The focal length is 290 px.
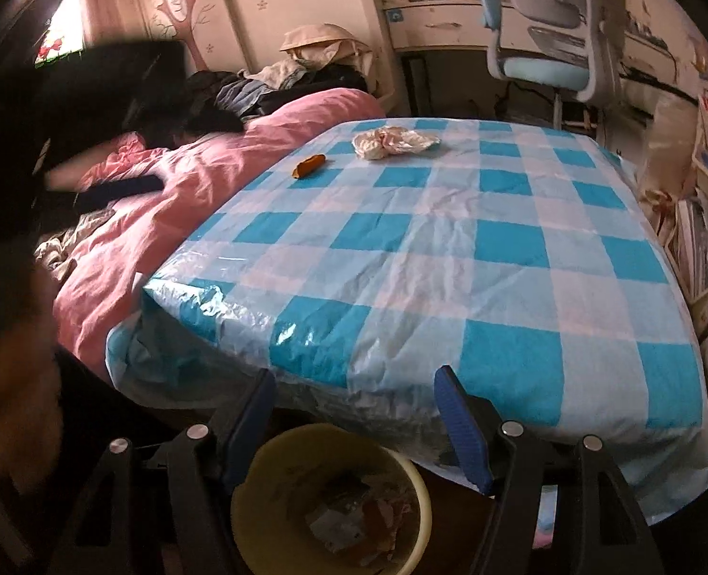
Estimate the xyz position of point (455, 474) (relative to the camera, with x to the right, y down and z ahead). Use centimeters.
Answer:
(8.9, 16.3, 20.7)

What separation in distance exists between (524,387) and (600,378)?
1.81 inches

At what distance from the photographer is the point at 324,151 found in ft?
1.357

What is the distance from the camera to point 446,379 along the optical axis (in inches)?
4.14

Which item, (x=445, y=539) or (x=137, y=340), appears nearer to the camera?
(x=137, y=340)

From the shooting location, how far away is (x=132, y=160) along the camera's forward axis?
852 mm

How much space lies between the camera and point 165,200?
0.337 m

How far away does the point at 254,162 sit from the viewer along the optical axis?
411mm

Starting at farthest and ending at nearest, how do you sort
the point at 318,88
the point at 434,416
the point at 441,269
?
the point at 318,88 > the point at 441,269 > the point at 434,416

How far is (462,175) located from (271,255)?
211 millimetres

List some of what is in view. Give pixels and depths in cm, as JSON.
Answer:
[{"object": "small orange scrap", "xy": [308, 165], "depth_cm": 35.9}, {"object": "crumpled white wrapper", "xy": [393, 142], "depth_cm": 34.2}, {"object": "round yellow plastic waste bin", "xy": [255, 542], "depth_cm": 22.4}]

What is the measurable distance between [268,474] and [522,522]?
1.116 ft

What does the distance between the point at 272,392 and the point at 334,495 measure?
1.294 ft

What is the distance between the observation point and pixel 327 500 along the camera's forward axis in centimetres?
37.3

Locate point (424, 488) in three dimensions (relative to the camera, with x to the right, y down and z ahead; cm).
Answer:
(6.8, 19.1, 22.6)

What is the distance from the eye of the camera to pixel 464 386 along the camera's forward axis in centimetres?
12.5

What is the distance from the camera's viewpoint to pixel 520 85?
1.034m

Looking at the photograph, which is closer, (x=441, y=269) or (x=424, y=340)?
(x=424, y=340)
